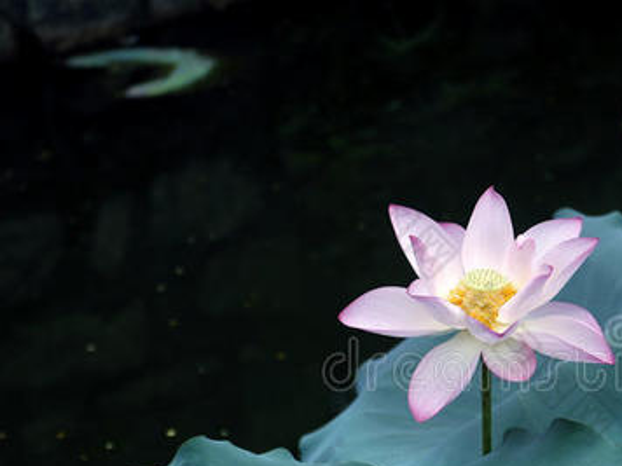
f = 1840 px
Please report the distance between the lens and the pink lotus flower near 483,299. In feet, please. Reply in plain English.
By my estimate, the pink lotus flower near 483,299 is 4 ft from the camera.
